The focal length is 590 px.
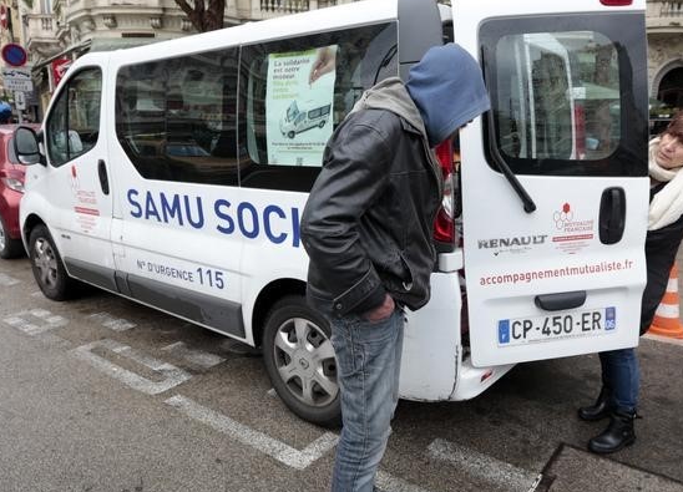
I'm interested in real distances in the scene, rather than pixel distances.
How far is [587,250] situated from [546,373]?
5.22 ft

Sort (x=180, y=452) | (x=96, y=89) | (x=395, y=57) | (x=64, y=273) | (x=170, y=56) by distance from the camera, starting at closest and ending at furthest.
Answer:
(x=395, y=57) → (x=180, y=452) → (x=170, y=56) → (x=96, y=89) → (x=64, y=273)

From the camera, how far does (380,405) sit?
2.07 m

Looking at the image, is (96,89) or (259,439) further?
(96,89)

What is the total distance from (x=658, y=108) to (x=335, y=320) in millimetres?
13206

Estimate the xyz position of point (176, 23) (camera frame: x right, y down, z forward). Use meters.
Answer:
(-4.61, -6.27, 17.24)

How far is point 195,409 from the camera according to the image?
3.61 metres

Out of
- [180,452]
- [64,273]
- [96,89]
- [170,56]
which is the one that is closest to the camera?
[180,452]

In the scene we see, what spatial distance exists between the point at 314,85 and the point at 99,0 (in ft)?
54.8

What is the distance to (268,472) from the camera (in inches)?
114

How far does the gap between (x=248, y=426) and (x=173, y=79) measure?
7.14 ft

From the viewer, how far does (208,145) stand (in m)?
3.60

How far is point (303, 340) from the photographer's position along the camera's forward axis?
128 inches

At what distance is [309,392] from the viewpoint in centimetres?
330

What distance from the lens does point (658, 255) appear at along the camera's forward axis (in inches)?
110

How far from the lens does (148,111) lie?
4.02 m

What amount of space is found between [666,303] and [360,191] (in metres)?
3.88

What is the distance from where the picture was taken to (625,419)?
2.98 meters

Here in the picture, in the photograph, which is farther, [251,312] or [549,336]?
[251,312]

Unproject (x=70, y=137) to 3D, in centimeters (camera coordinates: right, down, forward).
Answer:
(-215, -86, 494)

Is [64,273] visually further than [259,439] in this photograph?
Yes

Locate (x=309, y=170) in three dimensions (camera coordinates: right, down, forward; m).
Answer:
(-0.16, -0.38, 3.00)

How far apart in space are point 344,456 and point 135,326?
11.3 feet
